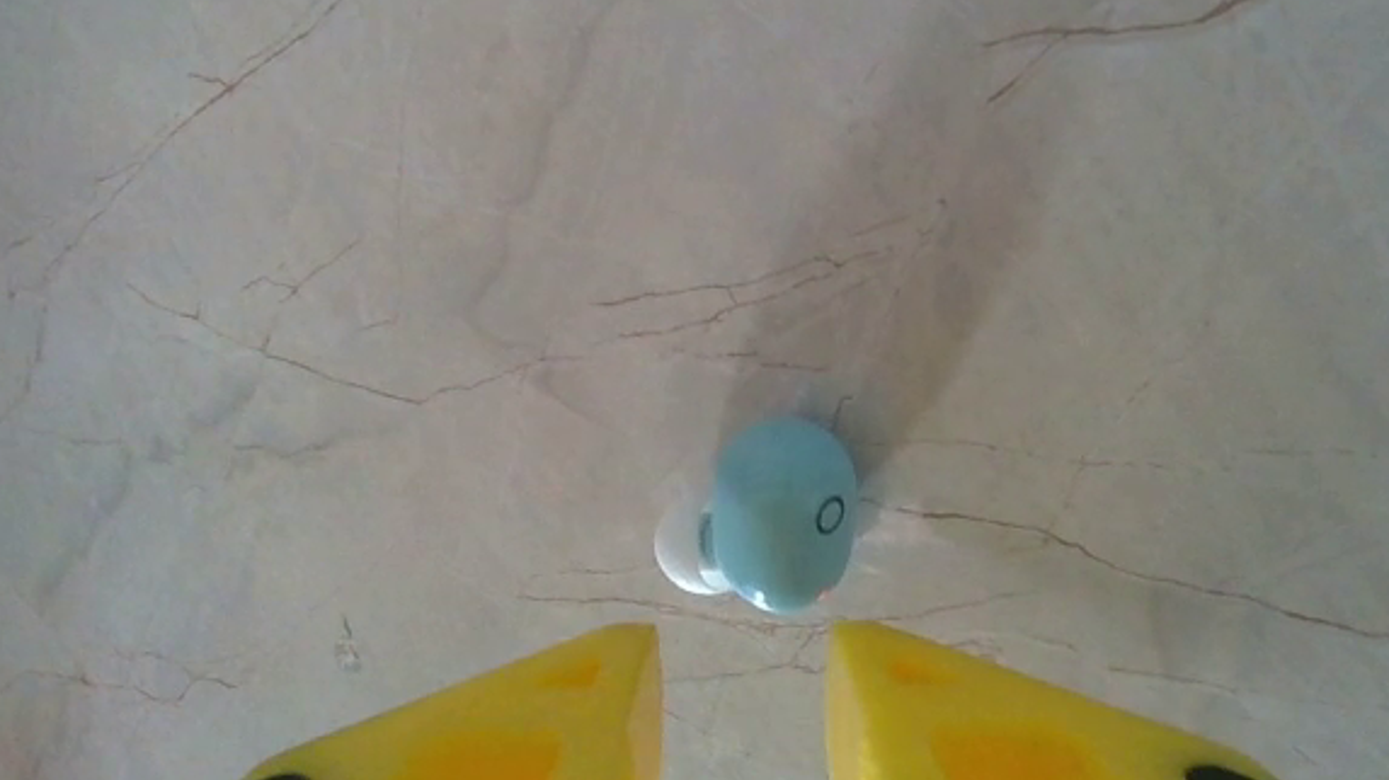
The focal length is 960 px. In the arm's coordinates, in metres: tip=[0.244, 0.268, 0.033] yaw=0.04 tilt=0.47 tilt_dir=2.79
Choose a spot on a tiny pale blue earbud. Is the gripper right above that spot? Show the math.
Tiny pale blue earbud: pixel (789, 492)
Going straight down, the gripper lands at: (783, 612)
Offset right in the image ≈ 0.000 m
Offset up in the image ≈ 0.013 m
Image right, in the arm's axes = (cos(yaw), sin(yaw)) = (cos(0.04), sin(0.04)) = (0.999, 0.040)
Image up, in the arm's axes = (-sin(yaw), cos(yaw)) = (-0.040, 0.999)
Move = offset right × image right + offset up × image up = 0.000 × (0.999, 0.040) + 0.013 × (-0.040, 0.999) = (-0.001, 0.013) m
Goal = tip + move = (0.244, 0.268) + (-0.001, 0.013) = (0.243, 0.281) m
Distance to move = √((-0.001)² + 0.013²) = 0.013 m
Lined up (within 0.02 m)? 0.013 < 0.02, so yes
